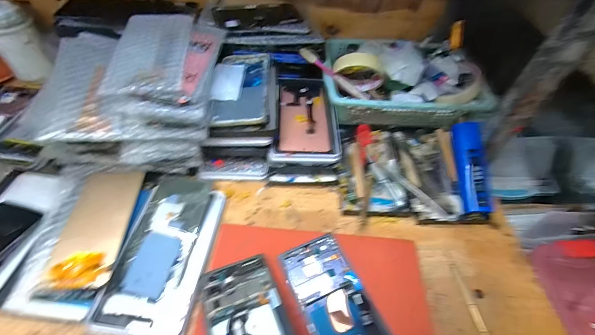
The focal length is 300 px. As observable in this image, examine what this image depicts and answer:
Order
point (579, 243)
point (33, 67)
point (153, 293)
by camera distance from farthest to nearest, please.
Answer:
point (33, 67) → point (579, 243) → point (153, 293)

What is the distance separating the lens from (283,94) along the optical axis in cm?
49.4

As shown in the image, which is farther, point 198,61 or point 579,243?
point 579,243

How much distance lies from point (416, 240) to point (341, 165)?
0.147 m

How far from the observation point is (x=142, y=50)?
37.0cm

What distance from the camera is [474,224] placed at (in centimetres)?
41.0

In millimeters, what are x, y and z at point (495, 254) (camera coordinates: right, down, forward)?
(255, 112, 382)

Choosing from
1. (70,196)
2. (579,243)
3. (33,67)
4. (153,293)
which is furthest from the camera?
(33,67)

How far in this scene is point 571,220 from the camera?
469 mm

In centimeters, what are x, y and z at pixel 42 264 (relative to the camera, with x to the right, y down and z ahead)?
(-28.5, 10.8, 33.1)

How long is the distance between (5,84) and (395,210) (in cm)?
69.2

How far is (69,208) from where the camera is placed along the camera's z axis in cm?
37.9

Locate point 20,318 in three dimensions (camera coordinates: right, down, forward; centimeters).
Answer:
(-29.4, 16.0, 31.5)

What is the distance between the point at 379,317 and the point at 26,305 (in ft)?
1.251

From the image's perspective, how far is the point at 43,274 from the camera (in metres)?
0.325

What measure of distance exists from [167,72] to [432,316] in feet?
1.368

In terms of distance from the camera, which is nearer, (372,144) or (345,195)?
(345,195)

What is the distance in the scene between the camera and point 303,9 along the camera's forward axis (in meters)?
0.511

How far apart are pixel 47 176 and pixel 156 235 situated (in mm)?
213

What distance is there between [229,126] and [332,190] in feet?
0.560

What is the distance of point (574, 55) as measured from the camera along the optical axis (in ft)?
1.006

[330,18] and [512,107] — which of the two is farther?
[330,18]

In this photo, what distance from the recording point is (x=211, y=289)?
1.054 feet
